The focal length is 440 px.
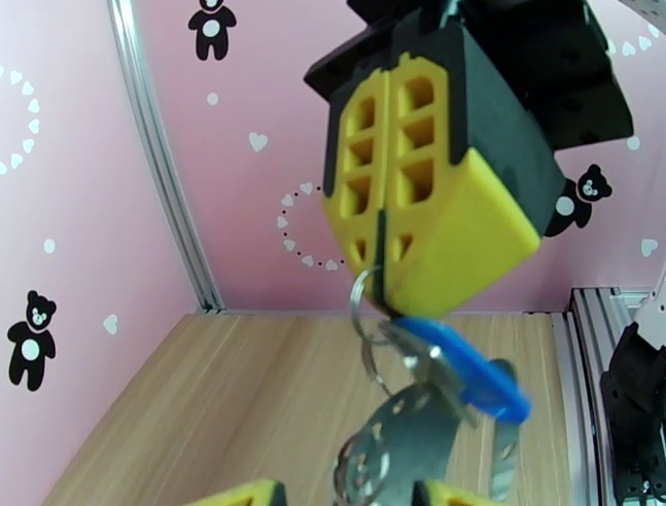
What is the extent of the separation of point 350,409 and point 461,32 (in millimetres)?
515

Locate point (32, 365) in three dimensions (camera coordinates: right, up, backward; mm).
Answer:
(-453, -156, -502)

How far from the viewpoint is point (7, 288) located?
1.573ft

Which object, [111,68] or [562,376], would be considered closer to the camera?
[562,376]

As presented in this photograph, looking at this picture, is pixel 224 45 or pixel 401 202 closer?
pixel 401 202

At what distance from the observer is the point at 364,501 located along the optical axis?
9.6cm

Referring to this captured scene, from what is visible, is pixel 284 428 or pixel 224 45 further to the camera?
pixel 224 45

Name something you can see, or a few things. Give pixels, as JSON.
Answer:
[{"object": "keyring", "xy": [419, 443]}]

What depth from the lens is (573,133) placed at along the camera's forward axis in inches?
4.73

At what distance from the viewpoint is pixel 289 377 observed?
2.035 ft

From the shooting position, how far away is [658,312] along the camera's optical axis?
0.316 meters

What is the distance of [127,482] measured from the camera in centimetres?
47.7

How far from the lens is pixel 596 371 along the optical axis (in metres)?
0.490

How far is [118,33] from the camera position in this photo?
0.666 metres

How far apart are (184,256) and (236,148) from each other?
263mm

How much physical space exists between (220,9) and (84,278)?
50.3 cm

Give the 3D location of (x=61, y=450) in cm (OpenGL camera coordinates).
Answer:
(-43.5, -29.9, -51.5)

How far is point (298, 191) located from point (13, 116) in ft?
1.690
